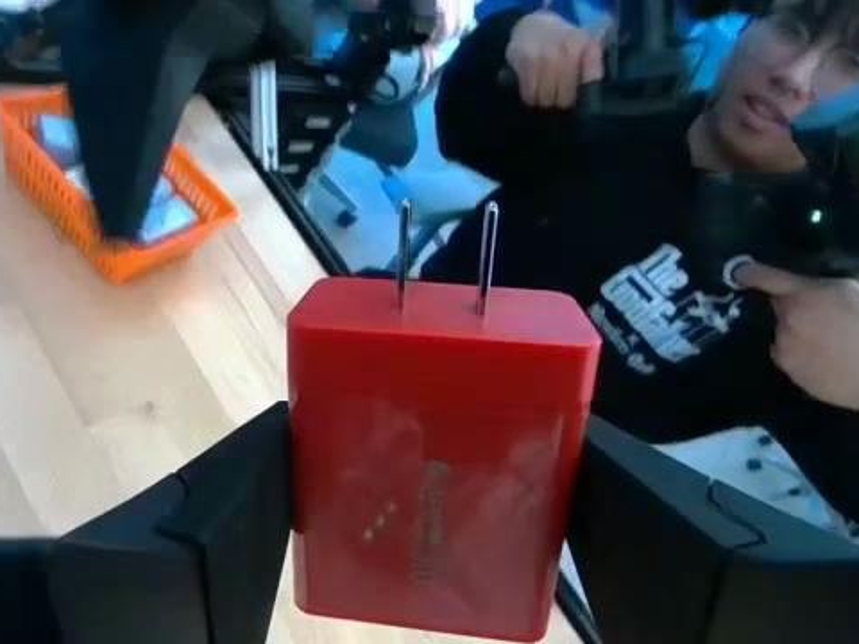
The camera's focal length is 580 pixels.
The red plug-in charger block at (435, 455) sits 0.8 inches from the gripper's fingertips.
